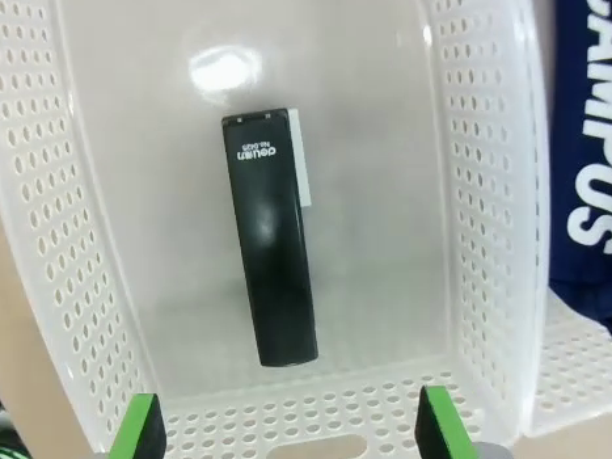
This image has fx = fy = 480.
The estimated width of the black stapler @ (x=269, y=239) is 1.1 inches.
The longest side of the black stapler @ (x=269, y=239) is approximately 4.5 inches.
